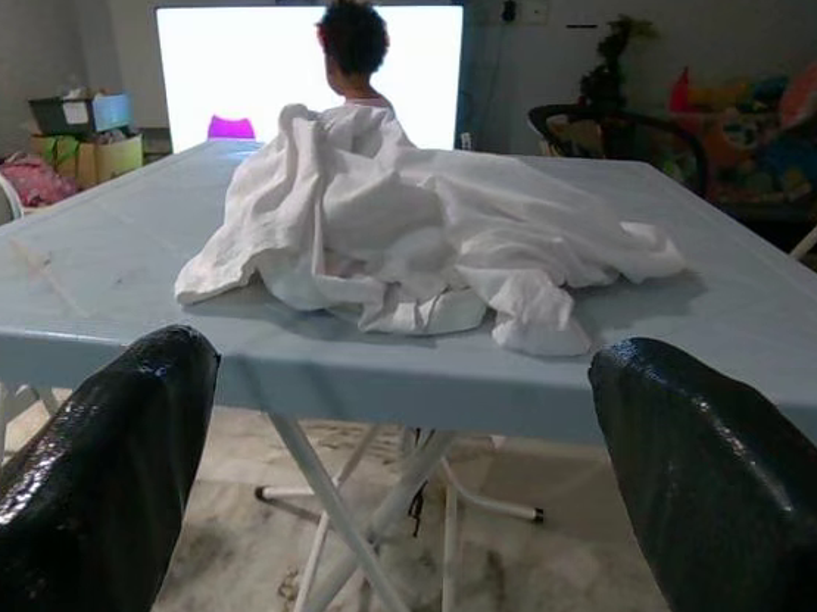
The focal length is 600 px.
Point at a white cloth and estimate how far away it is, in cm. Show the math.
Position in the image: (399, 237)
Edges: (227, 198), (681, 265)
Size in the image = √((681 − 227)² + (265 − 198)²) = 459 px
Actual size ≈ 34.5 cm
Distance = focal length × actual size / size in the image = 600 × 34.5 / 459 = 45.1 cm
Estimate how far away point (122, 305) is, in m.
0.440
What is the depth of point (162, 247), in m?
0.568
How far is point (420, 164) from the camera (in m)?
0.425
